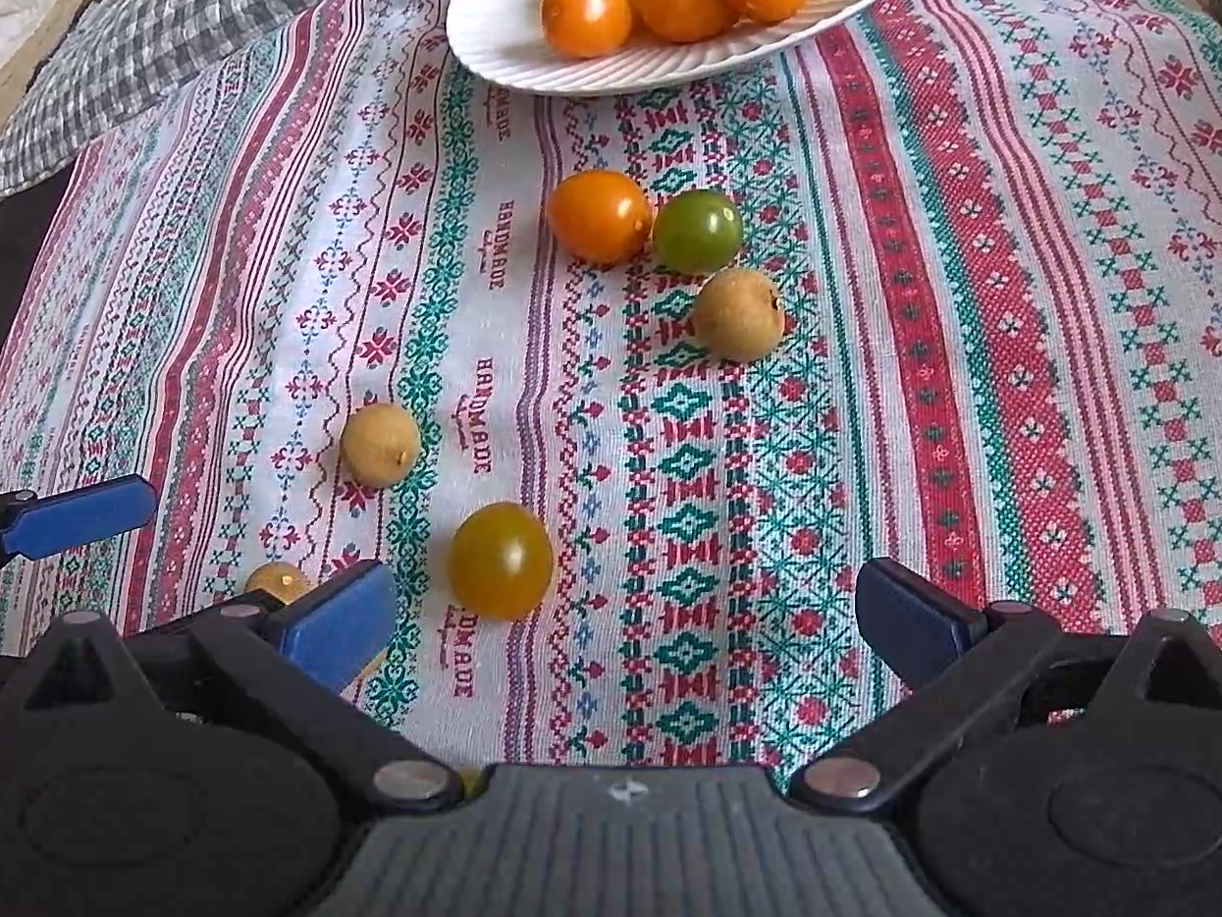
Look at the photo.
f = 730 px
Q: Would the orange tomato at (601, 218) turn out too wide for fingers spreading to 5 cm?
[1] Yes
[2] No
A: [2]
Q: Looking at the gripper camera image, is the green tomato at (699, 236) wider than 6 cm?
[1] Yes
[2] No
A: [2]
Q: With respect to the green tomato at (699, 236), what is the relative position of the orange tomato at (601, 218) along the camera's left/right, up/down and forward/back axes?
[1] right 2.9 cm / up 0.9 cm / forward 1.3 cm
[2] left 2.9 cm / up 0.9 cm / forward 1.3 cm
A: [2]
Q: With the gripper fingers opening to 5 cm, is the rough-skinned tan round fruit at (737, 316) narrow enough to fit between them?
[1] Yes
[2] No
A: [1]
